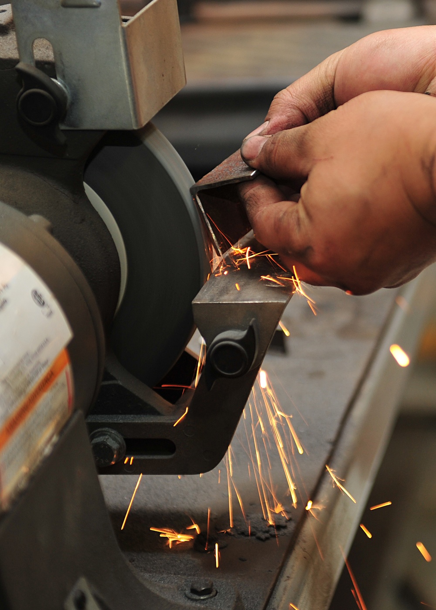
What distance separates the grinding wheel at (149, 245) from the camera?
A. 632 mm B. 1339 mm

A. 632 mm

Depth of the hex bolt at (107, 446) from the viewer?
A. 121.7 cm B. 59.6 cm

B. 59.6 cm

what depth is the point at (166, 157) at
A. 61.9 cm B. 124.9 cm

A. 61.9 cm

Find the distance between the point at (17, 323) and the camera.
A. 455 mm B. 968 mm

A. 455 mm

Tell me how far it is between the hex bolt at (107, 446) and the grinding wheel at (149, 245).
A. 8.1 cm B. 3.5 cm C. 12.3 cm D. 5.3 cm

C. 12.3 cm

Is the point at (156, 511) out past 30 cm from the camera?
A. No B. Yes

B. Yes

